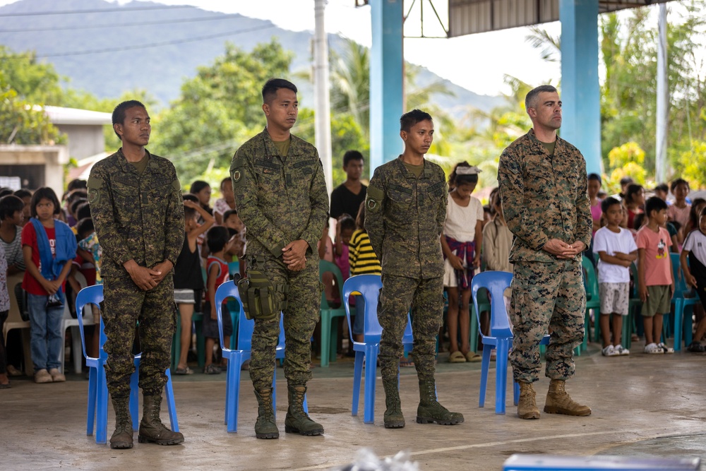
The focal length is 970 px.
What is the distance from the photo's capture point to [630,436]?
219 inches

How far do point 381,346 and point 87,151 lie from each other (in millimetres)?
32357

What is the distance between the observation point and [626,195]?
11133mm

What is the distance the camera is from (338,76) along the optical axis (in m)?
37.3

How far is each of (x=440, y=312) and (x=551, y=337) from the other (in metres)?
0.84

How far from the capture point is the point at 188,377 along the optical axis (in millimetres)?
8367

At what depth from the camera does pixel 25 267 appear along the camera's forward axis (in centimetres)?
838

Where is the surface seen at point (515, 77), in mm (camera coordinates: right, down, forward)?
(5614, -5455, 33344)

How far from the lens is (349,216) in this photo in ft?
31.3

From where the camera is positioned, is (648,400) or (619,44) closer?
(648,400)

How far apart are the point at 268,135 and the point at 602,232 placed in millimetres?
4681

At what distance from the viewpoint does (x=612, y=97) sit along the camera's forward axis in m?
31.6

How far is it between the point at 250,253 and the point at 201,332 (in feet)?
11.2

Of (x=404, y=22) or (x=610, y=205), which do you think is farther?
(x=404, y=22)

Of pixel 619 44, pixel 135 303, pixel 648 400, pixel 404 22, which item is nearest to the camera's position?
pixel 135 303

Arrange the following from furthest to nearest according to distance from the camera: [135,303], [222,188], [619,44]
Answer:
[619,44], [222,188], [135,303]

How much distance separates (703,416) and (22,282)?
569 cm

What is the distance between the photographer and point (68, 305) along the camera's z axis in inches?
349

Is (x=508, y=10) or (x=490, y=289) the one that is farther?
(x=508, y=10)

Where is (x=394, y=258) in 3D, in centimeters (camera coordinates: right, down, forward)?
(26, 15, 607)

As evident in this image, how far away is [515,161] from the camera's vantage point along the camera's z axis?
243 inches

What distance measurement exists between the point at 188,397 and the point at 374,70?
8.23 m

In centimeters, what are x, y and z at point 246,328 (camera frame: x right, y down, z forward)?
(-70, 61, 632)
